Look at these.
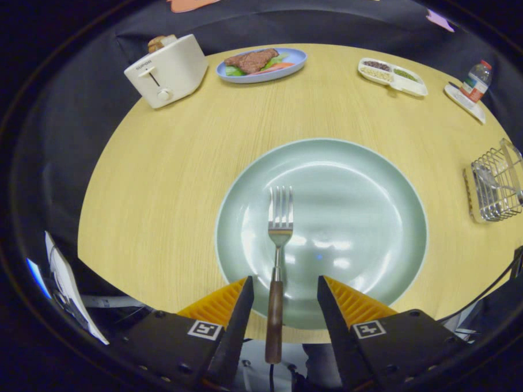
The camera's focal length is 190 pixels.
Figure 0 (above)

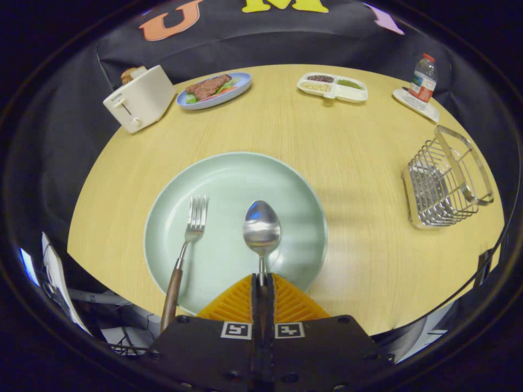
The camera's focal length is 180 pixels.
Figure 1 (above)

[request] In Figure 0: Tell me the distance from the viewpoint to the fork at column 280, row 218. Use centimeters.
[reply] 17.9
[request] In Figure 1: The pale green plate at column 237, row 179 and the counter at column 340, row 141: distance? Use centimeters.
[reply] 16.5
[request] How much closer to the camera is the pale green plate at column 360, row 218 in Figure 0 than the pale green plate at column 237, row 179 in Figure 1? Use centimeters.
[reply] 5.2
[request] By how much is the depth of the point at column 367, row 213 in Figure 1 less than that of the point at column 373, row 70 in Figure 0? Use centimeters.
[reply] 7.4
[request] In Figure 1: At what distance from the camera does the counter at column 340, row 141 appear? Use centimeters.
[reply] 23.5
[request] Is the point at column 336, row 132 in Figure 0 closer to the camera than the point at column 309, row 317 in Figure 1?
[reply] No.
